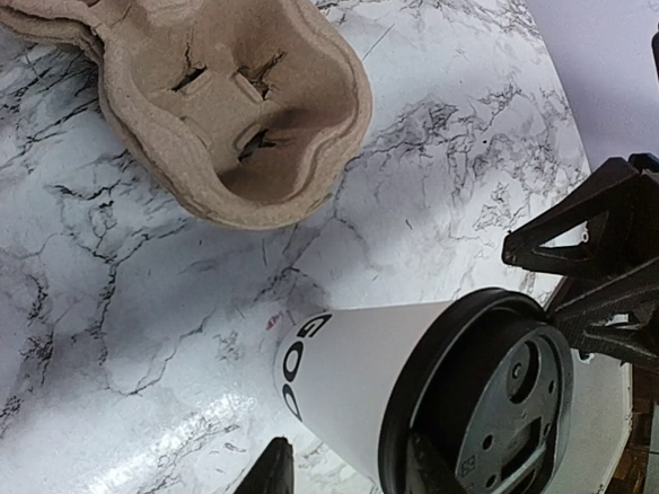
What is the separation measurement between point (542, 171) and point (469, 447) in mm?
368

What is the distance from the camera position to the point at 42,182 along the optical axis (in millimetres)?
136

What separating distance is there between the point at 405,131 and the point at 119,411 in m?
0.24

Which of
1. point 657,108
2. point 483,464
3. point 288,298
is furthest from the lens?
point 657,108

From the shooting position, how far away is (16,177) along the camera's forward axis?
0.424ft

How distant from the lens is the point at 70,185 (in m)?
0.14

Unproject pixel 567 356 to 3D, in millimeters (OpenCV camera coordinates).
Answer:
(84, 39, 113)

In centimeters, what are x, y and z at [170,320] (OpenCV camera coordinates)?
(-7.4, 3.4, 16.5)

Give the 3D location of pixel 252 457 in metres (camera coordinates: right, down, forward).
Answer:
(-0.042, 0.111, 0.178)

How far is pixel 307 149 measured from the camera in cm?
15.0

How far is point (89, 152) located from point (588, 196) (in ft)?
0.74

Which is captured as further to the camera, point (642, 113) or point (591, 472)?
point (591, 472)

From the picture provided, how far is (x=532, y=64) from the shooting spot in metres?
0.39

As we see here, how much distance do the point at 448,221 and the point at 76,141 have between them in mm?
242

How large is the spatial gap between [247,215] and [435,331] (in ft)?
0.24

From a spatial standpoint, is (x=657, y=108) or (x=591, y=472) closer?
(x=657, y=108)

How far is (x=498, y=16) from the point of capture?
0.36m

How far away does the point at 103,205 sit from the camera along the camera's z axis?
0.497 ft

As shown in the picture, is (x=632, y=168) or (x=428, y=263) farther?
(x=428, y=263)

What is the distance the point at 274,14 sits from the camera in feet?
0.49

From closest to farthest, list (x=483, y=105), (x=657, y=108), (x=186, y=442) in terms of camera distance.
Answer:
(x=186, y=442) → (x=483, y=105) → (x=657, y=108)

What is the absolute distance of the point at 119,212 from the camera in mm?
155

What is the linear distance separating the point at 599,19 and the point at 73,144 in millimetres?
635
